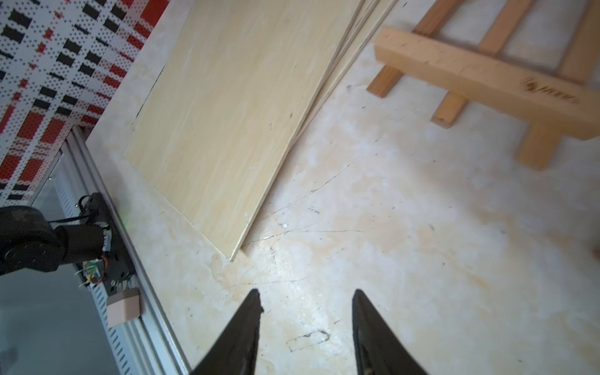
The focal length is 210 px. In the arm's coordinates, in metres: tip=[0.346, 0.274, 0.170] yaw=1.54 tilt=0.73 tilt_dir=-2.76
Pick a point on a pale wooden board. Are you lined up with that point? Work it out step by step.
Pale wooden board: at (222, 116)
Where the gripper would land if it went straight down: (349, 258)
Error right in the image ~ -0.183 m
Error up in the image ~ 0.186 m
Image right, in the arm's axes = (cos(yaw), sin(yaw)) = (cos(1.54), sin(1.54)) = (0.031, 1.000)
Image up, in the arm's axes = (-sin(yaw), cos(yaw)) = (-1.000, 0.031)
Move = error right * image right + error up * image up = -0.183 * (0.031, 1.000) + 0.186 * (-1.000, 0.031) = (-0.192, -0.177) m
Goal = tip + move = (0.346, 0.274) + (-0.192, -0.177) = (0.154, 0.097) m
Length of the move = sqrt((-0.192)**2 + (-0.177)**2) = 0.261 m
Lined up (within 0.02 m)? 0.261 >= 0.02, so no
